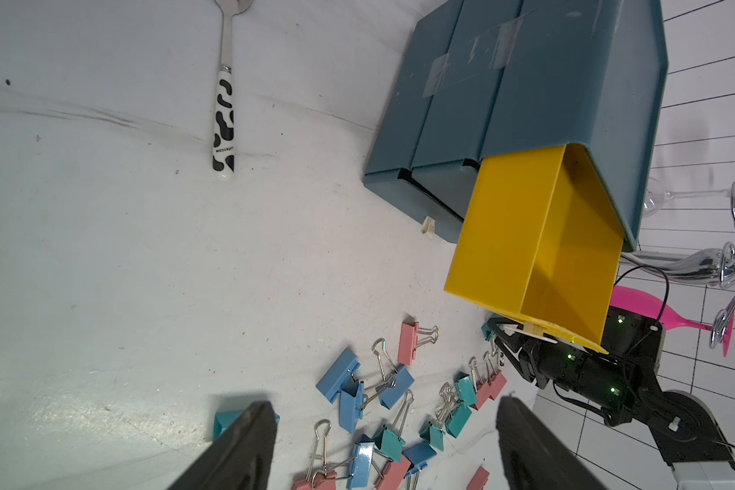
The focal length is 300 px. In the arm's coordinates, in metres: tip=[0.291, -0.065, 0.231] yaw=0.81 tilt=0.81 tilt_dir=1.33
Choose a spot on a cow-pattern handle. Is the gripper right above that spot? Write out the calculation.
Cow-pattern handle: at (223, 122)
Spot straight below the gripper: (207, 286)
Gap right in the image ≈ 0.015 m
Gap up in the image ≈ 0.126 m
Image right, in the arm's axes = (cos(yaw), sin(yaw)) = (cos(0.81), sin(0.81)) = (0.689, 0.724)
Image up, in the arm's axes = (-sin(yaw), cos(yaw)) = (-0.724, 0.689)
Move = gap right × image right + gap up × image up = 0.015 × (0.689, 0.724) + 0.126 × (-0.724, 0.689) = (-0.081, 0.098) m
Goal = tip + move = (0.291, -0.065) + (-0.081, 0.098) = (0.210, 0.033) m
Distance to move = √((-0.081)² + 0.098²) = 0.127 m
Lined up (within 0.02 m)? 0.127 ≥ 0.02, so no
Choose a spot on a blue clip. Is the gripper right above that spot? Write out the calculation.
Blue clip: at (346, 365)
Spot straight below the gripper: (207, 286)
Gap right in the image ≈ 0.130 m
Gap up in the image ≈ -0.103 m
Image right, in the arm's axes = (cos(yaw), sin(yaw)) = (cos(0.81), sin(0.81)) = (0.689, 0.724)
Image up, in the arm's axes = (-sin(yaw), cos(yaw)) = (-0.724, 0.689)
Move = gap right × image right + gap up × image up = 0.130 × (0.689, 0.724) + (-0.103) × (-0.724, 0.689) = (0.164, 0.023) m
Goal = tip + move = (0.291, -0.065) + (0.164, 0.023) = (0.455, -0.042) m
Distance to move = √(0.164² + 0.023²) = 0.166 m
Lined up (within 0.02 m)? 0.166 ≥ 0.02, so no
